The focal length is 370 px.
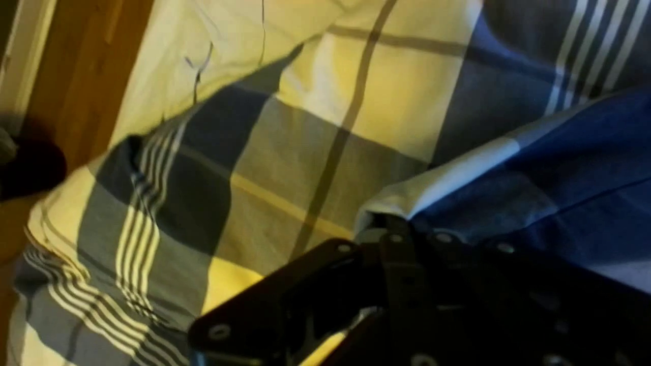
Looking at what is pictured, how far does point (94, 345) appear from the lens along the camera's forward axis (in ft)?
1.372

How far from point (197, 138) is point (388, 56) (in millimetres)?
180

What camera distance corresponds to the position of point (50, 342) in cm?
43.5

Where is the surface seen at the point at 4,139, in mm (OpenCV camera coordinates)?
(-924, -129, 1068)

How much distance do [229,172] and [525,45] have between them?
0.242 metres

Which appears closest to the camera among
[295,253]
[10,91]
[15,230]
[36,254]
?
[295,253]

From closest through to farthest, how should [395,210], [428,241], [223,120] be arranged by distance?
[428,241], [395,210], [223,120]

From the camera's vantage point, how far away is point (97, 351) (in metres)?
0.418

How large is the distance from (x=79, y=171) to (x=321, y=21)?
0.302m

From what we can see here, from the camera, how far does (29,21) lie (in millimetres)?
1174

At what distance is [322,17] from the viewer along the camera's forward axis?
380 mm

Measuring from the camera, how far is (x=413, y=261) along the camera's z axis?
0.110 meters

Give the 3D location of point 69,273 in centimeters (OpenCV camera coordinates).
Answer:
(-29.4, 10.2, 42.5)

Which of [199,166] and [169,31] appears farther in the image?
[169,31]

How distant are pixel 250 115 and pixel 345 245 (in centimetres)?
23.2

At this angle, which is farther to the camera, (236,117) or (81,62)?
(81,62)

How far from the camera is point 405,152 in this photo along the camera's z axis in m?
0.274

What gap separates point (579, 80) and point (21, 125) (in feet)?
5.247

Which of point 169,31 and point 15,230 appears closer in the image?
point 169,31

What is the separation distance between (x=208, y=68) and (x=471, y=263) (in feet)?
1.286

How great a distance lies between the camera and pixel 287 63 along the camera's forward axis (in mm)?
339

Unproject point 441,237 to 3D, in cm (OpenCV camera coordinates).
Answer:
(3.9, 1.8, 12.8)

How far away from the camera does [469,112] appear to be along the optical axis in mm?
252
